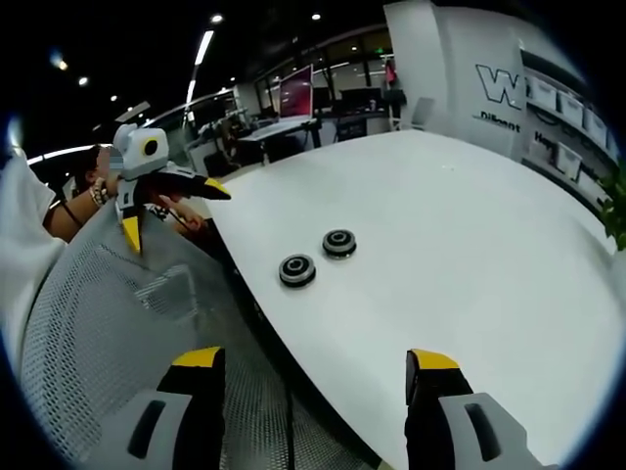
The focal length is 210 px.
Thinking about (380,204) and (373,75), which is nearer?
(380,204)

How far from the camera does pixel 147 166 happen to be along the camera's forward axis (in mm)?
204

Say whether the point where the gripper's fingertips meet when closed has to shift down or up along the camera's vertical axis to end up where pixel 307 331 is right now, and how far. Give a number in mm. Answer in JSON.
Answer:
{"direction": "down", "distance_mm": 21}

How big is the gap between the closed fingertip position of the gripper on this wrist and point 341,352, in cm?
6.3

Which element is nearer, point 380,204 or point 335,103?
point 380,204

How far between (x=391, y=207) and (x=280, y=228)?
0.655 feet

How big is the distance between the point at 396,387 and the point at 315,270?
0.157m

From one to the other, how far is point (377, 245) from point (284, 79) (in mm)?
965

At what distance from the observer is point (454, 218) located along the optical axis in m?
0.299

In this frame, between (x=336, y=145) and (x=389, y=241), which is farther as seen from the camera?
(x=336, y=145)

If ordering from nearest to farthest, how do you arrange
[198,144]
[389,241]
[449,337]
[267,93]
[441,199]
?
[449,337]
[389,241]
[441,199]
[198,144]
[267,93]

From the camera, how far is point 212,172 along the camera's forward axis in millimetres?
3409

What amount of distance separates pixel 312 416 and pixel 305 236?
0.796ft

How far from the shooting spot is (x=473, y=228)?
0.898 ft

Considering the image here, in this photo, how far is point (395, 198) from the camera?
370 millimetres

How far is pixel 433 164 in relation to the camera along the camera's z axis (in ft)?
1.652

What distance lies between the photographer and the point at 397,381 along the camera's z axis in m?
0.142

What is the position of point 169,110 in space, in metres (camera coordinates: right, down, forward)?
(-3.646, -3.467, 3.311)

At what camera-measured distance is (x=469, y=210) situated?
1.029ft

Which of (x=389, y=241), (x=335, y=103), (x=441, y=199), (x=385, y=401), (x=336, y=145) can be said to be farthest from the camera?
(x=335, y=103)

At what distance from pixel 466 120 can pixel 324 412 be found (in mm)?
2425

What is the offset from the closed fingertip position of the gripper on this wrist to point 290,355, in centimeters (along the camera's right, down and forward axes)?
(-2.8, 4.3, 5.7)

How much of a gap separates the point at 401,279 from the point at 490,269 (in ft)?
0.458

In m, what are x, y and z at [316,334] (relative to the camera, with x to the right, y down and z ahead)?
(0.001, 0.084, 0.192)

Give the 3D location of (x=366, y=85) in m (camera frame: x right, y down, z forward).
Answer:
(0.883, -2.839, 2.697)

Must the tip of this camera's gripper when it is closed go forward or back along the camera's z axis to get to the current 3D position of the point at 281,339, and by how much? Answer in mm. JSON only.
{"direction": "forward", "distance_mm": 69}

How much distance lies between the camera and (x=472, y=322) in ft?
0.536
